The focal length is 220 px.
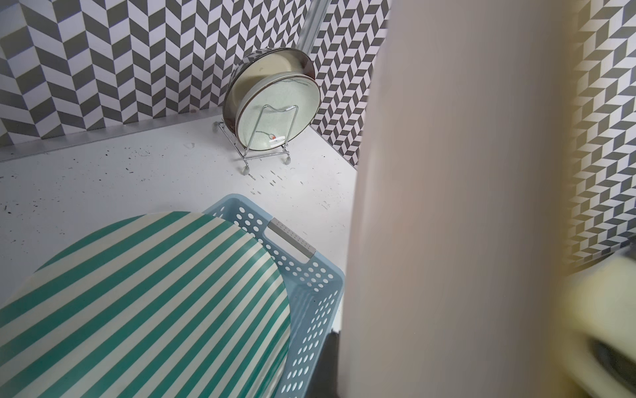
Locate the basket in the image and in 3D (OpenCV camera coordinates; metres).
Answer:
(320, 276), at (-0.019, 0.102, 0.365)

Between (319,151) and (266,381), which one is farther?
(319,151)

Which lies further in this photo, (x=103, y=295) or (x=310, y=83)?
(x=310, y=83)

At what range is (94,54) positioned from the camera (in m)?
0.29

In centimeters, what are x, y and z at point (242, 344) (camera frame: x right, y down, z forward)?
(-11.2, 15.9, 27.9)

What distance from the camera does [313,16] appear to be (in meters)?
0.55

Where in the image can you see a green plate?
(138, 292)

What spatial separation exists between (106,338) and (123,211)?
0.642 feet

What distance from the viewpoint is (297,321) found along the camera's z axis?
1.135ft

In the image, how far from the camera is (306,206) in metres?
0.51

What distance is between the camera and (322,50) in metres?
0.59

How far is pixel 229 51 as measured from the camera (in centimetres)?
45.1

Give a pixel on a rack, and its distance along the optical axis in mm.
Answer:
(272, 138), 474 mm

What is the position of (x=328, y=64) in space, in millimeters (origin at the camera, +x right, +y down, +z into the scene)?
(-9, -365, 601)

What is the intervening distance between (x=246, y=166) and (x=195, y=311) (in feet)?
0.98

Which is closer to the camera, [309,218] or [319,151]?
[309,218]

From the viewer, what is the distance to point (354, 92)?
60.7cm

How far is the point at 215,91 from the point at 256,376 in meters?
0.51

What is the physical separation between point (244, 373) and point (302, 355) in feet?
0.25

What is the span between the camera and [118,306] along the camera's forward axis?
0.682 ft
